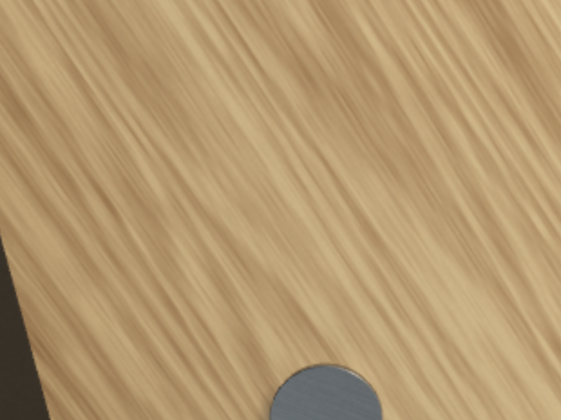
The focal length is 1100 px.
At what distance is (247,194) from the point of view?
0.219 meters

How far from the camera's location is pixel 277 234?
0.720 feet

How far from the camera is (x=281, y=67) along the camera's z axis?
8.38 inches

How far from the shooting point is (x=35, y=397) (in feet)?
0.748

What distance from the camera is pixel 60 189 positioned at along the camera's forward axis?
0.733 feet

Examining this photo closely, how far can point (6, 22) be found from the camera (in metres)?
0.218

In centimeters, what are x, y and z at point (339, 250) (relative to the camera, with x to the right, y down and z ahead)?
(1.2, 0.8, 21.8)

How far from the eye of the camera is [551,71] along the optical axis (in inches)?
8.11

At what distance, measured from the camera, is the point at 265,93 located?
214mm
